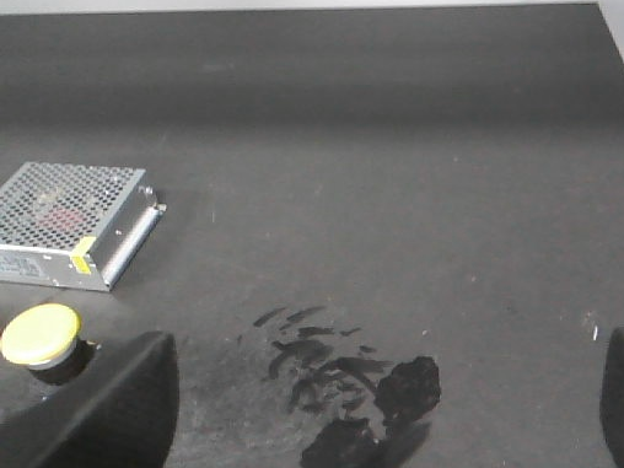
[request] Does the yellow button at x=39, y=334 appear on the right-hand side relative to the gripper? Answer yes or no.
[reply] no
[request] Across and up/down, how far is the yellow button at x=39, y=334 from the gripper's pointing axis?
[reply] left by 19 centimetres and down by 11 centimetres
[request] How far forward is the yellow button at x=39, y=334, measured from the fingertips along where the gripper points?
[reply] 19 centimetres
